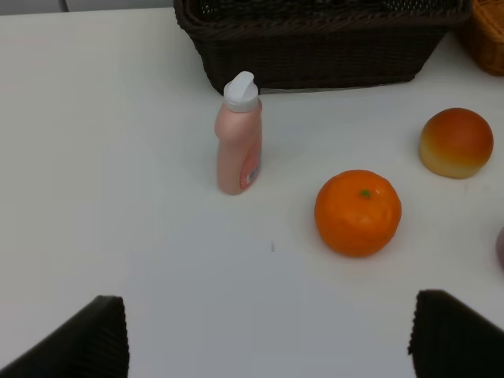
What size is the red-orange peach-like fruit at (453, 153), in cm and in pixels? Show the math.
Real size ≈ 6.6 cm
Opposite edges: (448, 177), (464, 109)
Size in pixels = √((464 − 448)² + (177 − 109)²) = 70 px
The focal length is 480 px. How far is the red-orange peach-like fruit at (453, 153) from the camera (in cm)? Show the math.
Depth = focal length × real size / size in pixels = 480 × 6.6 / 70 = 45.3 cm
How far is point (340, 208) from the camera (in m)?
0.387
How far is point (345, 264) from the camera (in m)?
0.411
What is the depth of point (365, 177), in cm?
40.7
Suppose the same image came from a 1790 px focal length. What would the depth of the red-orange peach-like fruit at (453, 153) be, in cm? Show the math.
Depth = focal length × real size / size in pixels = 1790 × 6.6 / 70 = 168.8 cm
